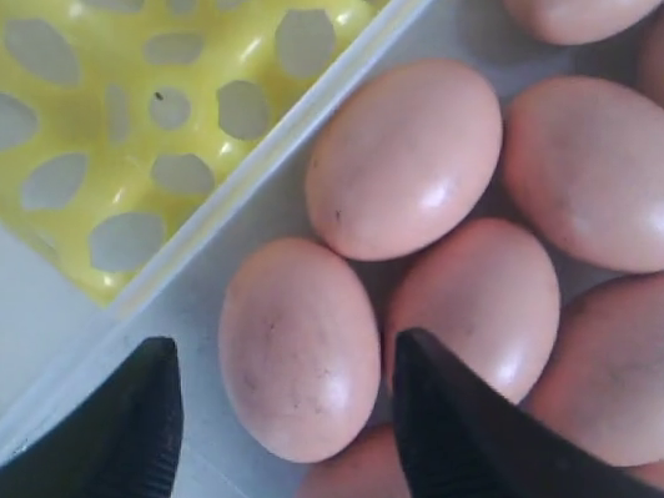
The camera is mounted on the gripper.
After mirroring the image top-to-bottom, which would appear higher, the smooth orange-brown egg at pixel (605,393) or the brown egg at pixel (483,291)?
the smooth orange-brown egg

Zoomed in at the top of this image and scrolling down, which of the smooth orange-brown egg at pixel (605,393) or the brown egg at pixel (483,291) comes into view first?
the brown egg

In a left-right flipped copy of this image, is the gripper to the left or right of the smooth orange-brown egg at pixel (605,393)?
right

If the picture were rotated 90 degrees to the left, would the smooth orange-brown egg at pixel (605,393) sit above or below the brown egg at pixel (483,291)?
above

